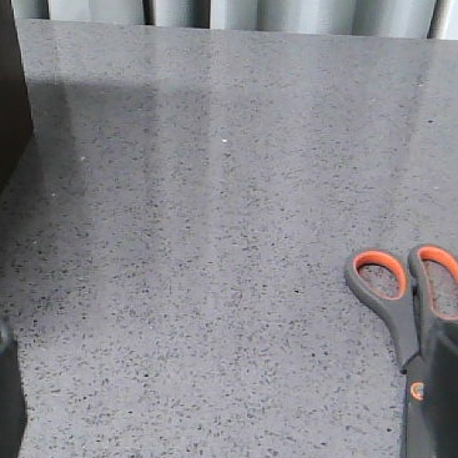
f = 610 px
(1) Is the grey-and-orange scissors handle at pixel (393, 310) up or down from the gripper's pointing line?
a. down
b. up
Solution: a
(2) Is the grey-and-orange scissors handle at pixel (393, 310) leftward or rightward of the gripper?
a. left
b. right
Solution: b
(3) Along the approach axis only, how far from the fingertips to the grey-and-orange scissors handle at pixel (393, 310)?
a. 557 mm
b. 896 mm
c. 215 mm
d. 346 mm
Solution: c
